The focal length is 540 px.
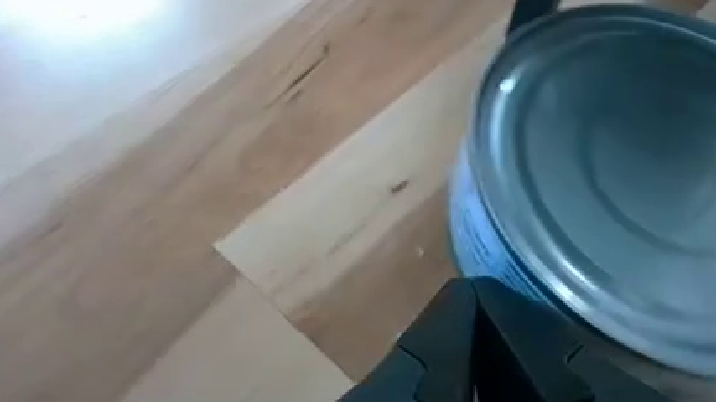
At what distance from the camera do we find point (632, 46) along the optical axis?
107mm

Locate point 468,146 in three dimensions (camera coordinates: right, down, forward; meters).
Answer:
(0.021, -0.010, 0.099)

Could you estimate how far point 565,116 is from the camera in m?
0.101

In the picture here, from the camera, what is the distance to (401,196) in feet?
0.431

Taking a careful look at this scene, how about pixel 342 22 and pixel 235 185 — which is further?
pixel 342 22

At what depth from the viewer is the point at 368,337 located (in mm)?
114

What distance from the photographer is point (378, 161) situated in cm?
13.6

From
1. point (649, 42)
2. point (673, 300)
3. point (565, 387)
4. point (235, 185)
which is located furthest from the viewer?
point (235, 185)

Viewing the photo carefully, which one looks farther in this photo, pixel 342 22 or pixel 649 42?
pixel 342 22

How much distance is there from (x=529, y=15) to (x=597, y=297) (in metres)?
0.068

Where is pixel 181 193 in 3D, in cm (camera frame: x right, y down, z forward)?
(-4.0, -0.2, 13.0)

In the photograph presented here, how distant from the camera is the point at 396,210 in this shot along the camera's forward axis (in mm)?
129

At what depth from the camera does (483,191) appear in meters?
0.093

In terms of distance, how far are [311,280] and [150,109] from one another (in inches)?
2.40

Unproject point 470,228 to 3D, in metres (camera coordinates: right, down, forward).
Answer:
(0.021, 0.005, 0.101)

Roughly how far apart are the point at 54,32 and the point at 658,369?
0.162 m

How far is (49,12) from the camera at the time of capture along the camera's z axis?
15.6 cm

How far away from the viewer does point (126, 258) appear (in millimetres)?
122

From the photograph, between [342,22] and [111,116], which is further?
[342,22]

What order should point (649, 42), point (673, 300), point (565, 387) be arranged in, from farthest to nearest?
point (649, 42) > point (673, 300) > point (565, 387)

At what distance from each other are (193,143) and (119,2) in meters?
0.054

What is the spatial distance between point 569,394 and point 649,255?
1.62 inches

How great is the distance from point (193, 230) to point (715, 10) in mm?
180
